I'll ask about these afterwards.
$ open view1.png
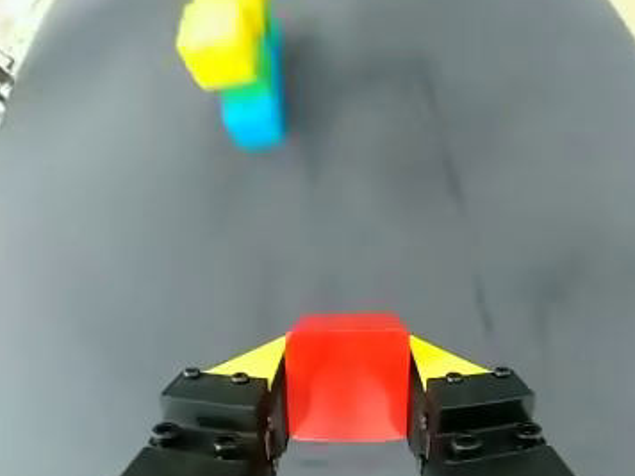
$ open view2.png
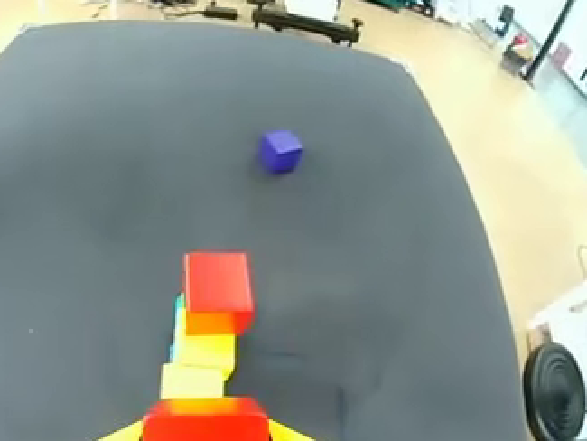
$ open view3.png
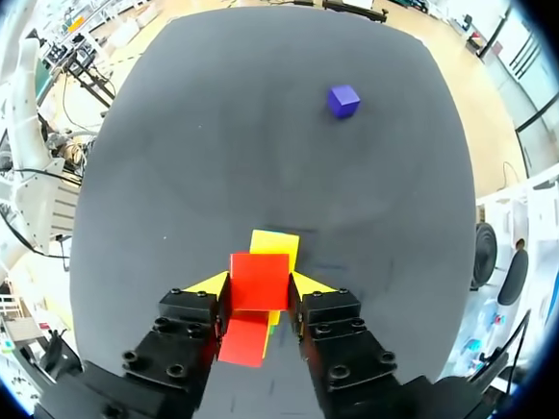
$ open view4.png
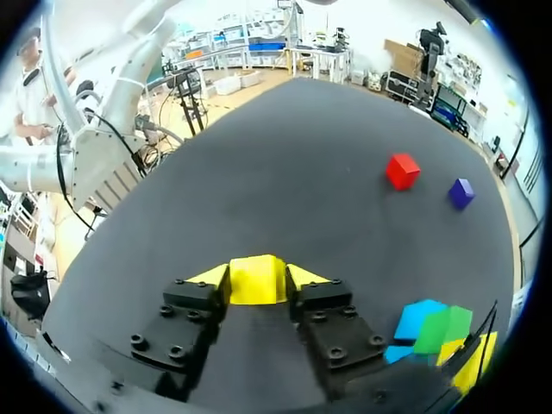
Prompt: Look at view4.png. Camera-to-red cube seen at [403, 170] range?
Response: 6.1 inches

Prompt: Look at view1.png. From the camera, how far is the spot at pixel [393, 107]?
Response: 9.1 inches

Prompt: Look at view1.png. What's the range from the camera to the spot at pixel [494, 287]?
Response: 7.6 inches

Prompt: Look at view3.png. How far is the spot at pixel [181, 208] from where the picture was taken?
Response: 8.8 inches

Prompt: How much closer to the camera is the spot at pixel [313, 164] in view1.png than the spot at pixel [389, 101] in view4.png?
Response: 4.6 inches

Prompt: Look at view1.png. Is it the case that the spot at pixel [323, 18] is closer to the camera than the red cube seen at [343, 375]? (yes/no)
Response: no

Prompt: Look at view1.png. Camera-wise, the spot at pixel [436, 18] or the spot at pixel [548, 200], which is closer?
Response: the spot at pixel [548, 200]

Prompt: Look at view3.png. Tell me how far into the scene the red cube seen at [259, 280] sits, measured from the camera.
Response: 3.8 inches

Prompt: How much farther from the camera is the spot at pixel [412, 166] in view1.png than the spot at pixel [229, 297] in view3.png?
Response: 5.0 inches

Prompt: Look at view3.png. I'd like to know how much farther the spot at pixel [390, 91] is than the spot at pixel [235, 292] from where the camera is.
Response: 6.1 inches

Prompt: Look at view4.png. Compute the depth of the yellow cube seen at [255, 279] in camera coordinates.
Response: 3.9 inches

